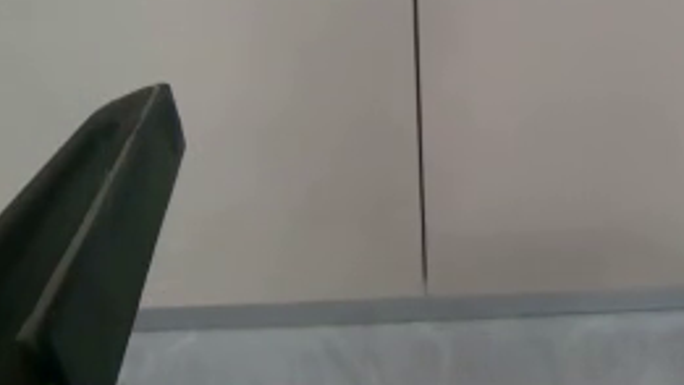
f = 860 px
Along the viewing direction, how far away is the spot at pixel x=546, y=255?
69.3 centimeters
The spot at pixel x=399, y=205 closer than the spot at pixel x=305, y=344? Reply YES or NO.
YES
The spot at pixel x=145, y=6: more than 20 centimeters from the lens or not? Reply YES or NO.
YES
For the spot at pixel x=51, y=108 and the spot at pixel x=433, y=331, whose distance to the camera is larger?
the spot at pixel x=433, y=331
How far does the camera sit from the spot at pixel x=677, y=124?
58.5 centimeters
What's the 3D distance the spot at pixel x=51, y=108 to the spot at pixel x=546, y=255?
39.3 centimeters
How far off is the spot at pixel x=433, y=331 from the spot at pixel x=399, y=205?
22.1 centimeters
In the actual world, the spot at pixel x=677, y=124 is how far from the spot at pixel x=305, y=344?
41.3 centimeters
